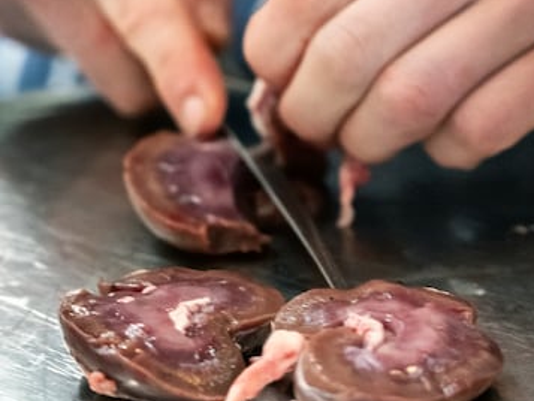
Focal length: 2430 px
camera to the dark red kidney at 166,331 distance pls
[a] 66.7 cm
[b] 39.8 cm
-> a
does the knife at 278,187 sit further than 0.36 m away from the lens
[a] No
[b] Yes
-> b
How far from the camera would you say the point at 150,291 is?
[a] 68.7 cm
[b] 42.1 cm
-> a
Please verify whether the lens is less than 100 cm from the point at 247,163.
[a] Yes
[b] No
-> a
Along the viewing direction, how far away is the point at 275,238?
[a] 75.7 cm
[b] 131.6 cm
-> a
